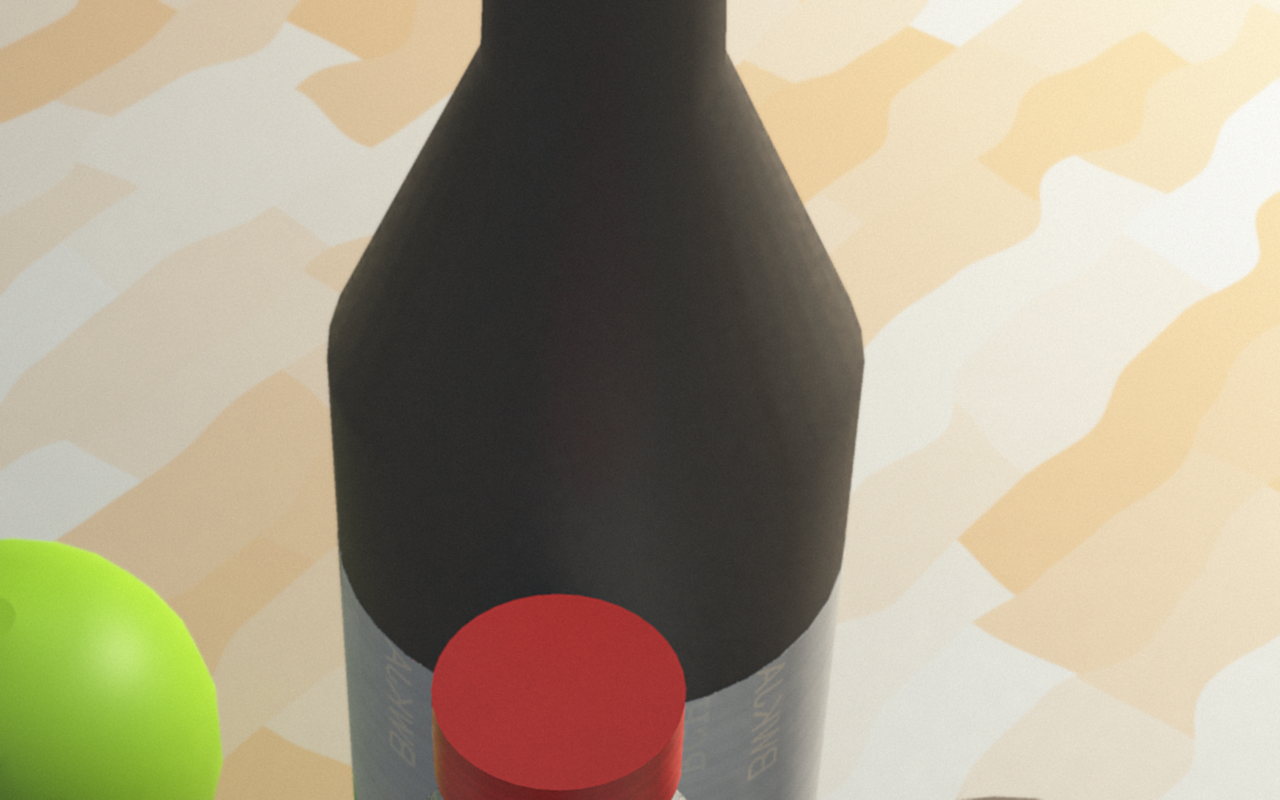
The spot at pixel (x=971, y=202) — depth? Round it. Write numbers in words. Seventy-three centimetres
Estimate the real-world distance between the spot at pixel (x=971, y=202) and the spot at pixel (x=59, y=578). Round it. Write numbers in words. Twenty-eight centimetres
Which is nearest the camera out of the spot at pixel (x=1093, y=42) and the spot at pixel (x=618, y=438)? The spot at pixel (x=618, y=438)
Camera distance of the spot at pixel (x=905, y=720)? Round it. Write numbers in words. Sixty-two centimetres
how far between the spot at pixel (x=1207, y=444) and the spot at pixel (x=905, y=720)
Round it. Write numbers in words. Eleven centimetres
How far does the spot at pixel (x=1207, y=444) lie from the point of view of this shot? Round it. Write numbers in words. Sixty-eight centimetres
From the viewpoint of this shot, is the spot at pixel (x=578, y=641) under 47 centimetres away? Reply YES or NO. YES
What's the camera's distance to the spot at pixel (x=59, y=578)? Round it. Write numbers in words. Fifty-four centimetres
